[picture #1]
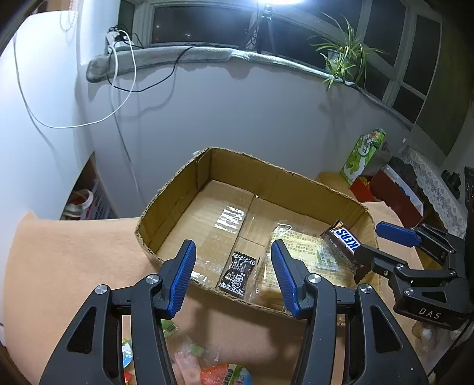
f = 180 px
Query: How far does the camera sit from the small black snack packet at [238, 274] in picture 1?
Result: 18.3 cm
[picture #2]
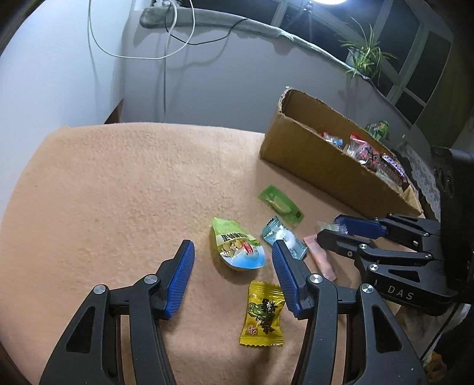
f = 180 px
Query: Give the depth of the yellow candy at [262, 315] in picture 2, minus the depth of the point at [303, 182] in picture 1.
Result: -13.5 cm
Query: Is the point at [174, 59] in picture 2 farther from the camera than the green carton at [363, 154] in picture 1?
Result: no
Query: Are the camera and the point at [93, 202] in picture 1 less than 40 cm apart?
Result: no
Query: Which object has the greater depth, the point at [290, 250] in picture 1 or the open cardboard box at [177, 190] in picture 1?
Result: the open cardboard box at [177, 190] in picture 1
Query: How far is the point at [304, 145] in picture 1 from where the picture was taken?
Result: 66.2 cm
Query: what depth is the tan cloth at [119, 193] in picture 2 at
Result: 13.0 cm
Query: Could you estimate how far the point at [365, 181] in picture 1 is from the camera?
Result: 67.2 cm
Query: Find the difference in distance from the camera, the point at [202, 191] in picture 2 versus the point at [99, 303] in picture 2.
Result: 10.5 cm
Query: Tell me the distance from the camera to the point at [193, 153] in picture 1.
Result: 60.3 cm
